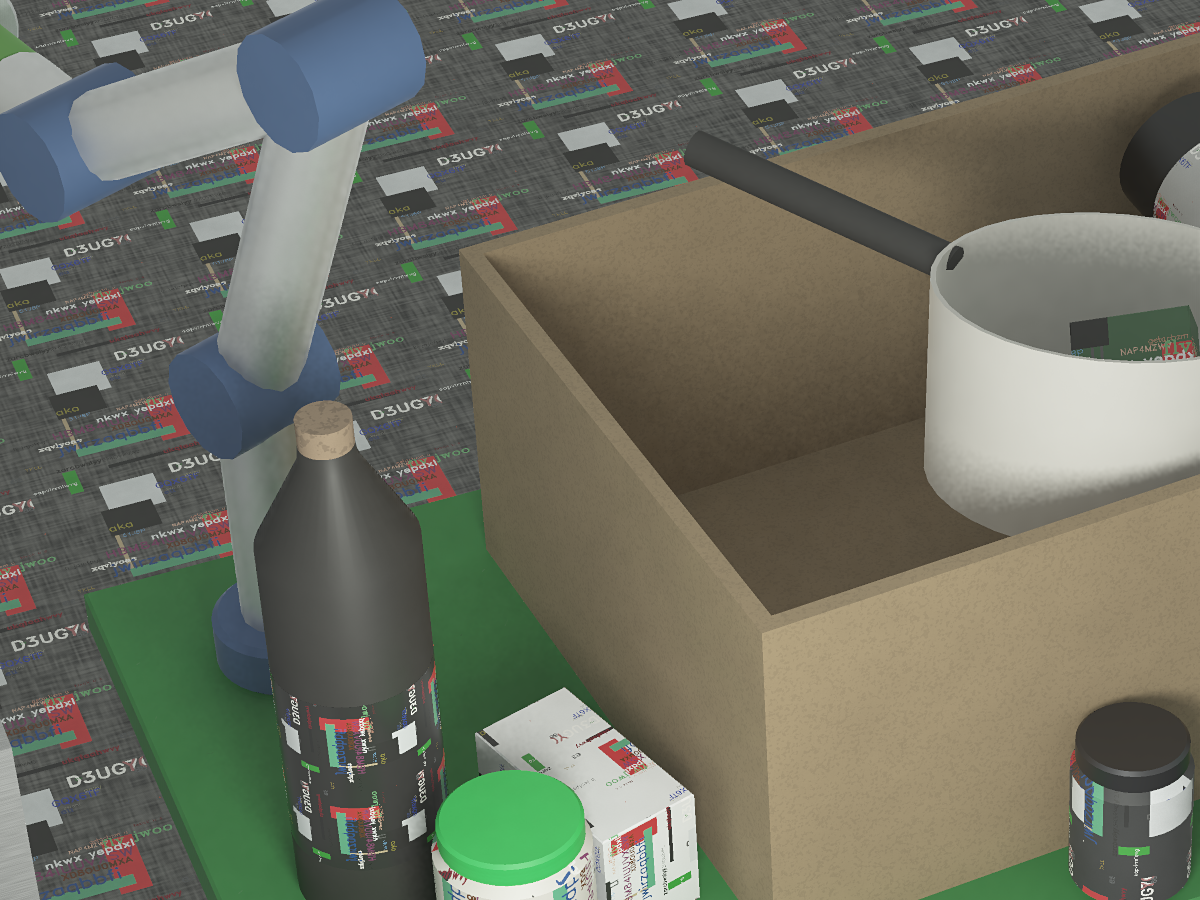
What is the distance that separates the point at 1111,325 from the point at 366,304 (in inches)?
85.82

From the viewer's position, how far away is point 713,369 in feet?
8.141

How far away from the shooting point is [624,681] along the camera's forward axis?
231.0 centimetres

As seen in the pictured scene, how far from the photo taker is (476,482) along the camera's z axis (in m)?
4.115

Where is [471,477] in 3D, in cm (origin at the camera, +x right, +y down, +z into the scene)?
(-13.0, 2.8, 412.2)

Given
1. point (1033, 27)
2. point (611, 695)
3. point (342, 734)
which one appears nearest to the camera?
point (342, 734)

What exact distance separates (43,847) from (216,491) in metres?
0.541

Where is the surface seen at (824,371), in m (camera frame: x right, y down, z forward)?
(0.139, -0.048, 2.520)

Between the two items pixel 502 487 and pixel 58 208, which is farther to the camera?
pixel 502 487

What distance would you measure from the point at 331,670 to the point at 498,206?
2430 mm

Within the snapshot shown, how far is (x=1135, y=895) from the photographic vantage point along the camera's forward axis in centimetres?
219.5

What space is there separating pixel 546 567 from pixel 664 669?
0.175 meters

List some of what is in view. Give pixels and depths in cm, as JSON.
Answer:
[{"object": "box", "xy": [610, 793], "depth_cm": 219.3}, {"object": "bottle", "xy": [351, 670], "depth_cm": 212.5}]

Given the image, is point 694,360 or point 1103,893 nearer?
point 1103,893

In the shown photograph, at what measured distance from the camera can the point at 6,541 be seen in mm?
4079

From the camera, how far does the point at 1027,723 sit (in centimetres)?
218.5

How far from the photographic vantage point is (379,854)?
220.2 cm

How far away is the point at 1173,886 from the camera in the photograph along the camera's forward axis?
2202 mm
